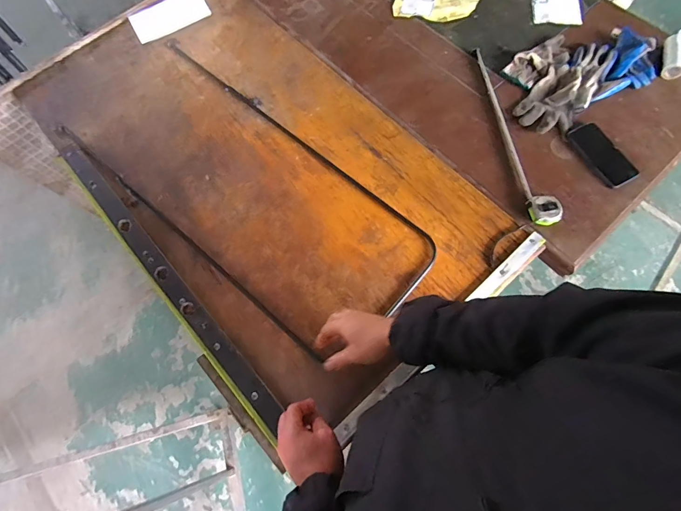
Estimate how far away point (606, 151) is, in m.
0.810
